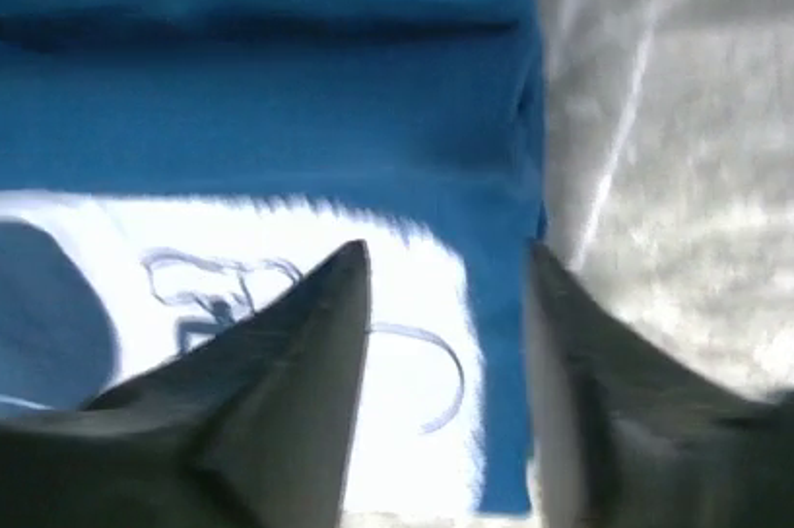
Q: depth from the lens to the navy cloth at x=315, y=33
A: Its depth is about 7.1 inches.
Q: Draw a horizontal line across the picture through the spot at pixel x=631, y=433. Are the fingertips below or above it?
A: The fingertips appear above the spot at pixel x=631, y=433 in the picture.
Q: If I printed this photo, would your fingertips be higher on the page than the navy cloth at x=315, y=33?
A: No.
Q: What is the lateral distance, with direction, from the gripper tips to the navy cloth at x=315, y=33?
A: Roughly 1.3 inches to the left for the navy cloth at x=315, y=33.
